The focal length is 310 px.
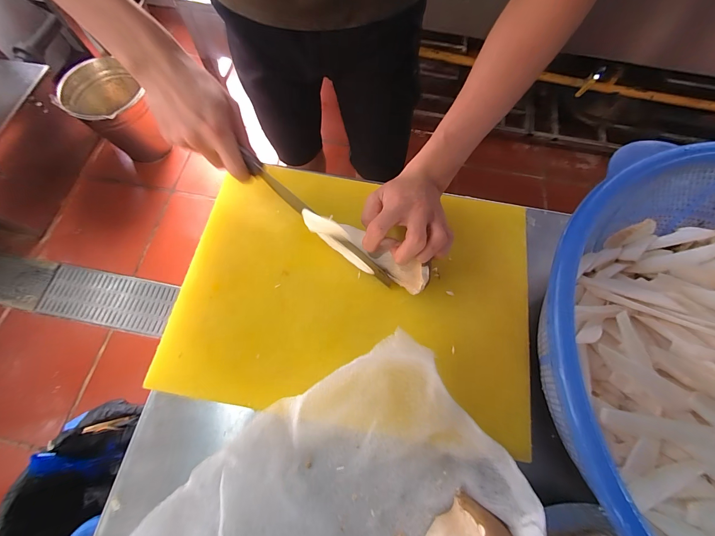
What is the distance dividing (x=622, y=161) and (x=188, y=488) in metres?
0.501

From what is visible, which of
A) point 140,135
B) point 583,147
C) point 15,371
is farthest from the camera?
point 583,147

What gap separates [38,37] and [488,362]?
84.53 inches

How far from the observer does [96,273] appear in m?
1.256

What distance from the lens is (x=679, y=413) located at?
0.271m

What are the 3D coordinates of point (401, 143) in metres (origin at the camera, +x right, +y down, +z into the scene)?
(0.091, -0.258, 0.632)

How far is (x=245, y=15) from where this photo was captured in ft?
1.502

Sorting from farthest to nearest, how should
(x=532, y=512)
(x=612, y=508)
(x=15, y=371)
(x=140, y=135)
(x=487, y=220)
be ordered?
(x=140, y=135) > (x=15, y=371) > (x=487, y=220) > (x=532, y=512) > (x=612, y=508)

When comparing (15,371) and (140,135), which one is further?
(140,135)

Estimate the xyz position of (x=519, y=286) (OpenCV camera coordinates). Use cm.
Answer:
(19.2, 2.2, 36.1)

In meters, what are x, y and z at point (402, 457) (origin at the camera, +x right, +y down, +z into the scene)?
(0.045, 0.188, 0.303)

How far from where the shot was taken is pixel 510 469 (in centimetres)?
28.6

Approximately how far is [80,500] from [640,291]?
45.68 inches

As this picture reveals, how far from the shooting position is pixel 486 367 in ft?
1.087

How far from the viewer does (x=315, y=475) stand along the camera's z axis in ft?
1.000

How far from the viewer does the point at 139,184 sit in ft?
4.590

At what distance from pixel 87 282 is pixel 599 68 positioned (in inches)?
81.06

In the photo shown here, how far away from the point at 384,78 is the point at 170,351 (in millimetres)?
532

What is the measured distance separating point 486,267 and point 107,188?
1698 millimetres

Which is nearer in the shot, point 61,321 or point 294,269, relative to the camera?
point 294,269

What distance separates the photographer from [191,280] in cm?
35.8

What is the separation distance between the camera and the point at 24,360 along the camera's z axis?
45.75 inches

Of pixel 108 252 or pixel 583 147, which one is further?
pixel 583 147
